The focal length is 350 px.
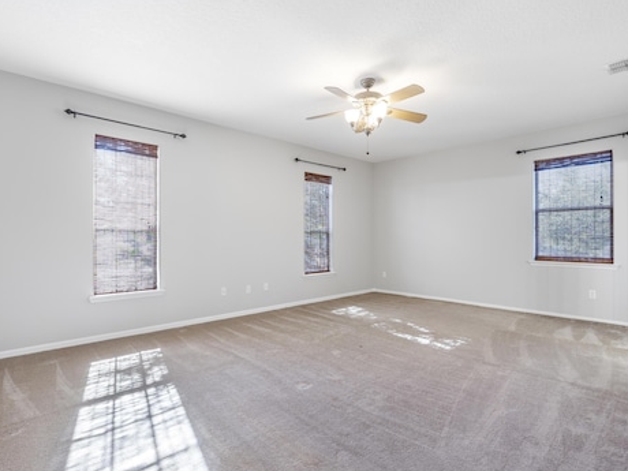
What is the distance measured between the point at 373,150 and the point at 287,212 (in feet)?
6.88

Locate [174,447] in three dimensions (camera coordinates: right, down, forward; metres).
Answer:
(-0.82, 1.24, 2.06)

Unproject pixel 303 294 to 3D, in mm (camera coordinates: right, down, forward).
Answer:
(-191, 1055, 6349)

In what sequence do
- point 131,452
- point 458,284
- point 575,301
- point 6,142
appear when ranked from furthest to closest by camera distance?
point 458,284 > point 575,301 > point 6,142 > point 131,452

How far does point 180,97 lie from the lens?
4143 mm

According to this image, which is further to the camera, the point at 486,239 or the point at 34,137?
the point at 486,239

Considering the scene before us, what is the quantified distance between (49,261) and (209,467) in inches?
121

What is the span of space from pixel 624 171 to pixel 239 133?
5366 millimetres

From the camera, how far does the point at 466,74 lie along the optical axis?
3569mm

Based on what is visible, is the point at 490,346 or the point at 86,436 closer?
the point at 86,436

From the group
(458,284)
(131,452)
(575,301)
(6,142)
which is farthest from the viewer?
(458,284)

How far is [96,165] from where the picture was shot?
4091mm

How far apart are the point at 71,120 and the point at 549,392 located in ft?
17.4

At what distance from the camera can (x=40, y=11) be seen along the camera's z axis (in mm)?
2565

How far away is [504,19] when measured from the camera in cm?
267

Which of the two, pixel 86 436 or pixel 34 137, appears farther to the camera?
pixel 34 137

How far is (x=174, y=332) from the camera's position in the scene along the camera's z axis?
4.44m

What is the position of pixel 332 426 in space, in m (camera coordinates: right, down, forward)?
(0.12, 1.25, 2.31)

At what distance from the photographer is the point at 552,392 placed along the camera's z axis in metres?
2.82

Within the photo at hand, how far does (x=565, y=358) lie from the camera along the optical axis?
3.59 meters

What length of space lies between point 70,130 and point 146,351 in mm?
2578

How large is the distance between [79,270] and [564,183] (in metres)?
6.60

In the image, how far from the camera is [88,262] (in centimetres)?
397
